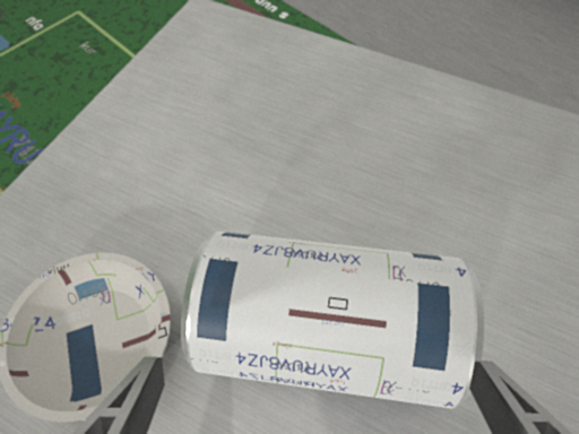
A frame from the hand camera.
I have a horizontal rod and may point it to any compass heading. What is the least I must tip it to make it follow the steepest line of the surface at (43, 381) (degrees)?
42°
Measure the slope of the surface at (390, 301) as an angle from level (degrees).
3°
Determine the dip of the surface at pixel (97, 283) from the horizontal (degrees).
42°
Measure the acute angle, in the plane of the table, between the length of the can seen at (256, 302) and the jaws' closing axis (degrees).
8°
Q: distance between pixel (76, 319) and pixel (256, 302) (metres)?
0.12 m
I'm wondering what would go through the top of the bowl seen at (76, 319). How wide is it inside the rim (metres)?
0.08 m
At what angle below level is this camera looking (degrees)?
60°
